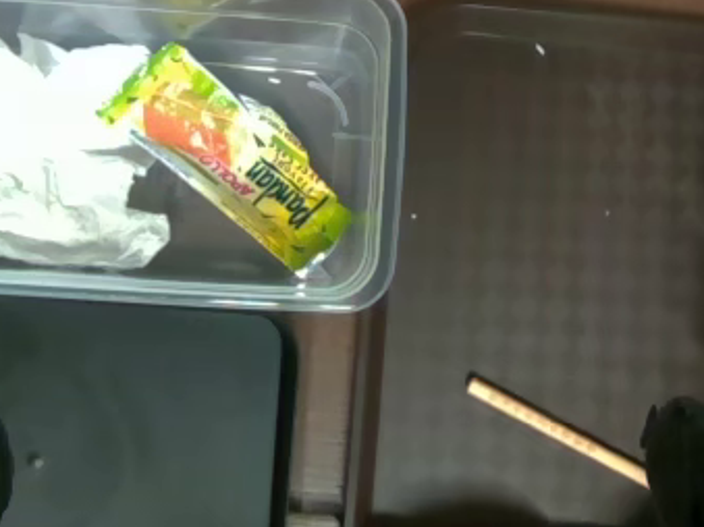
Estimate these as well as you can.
Prompt: If each half of the frame held a separate inventory, which half's inventory, left or right, would contain the snack wrapper?
Response: Left

Prompt: Suppose a hand presses on the camera-view right side of the snack wrapper and shoves it sideways; will the snack wrapper go toward the gripper or away from the gripper?
Response: Away from the gripper

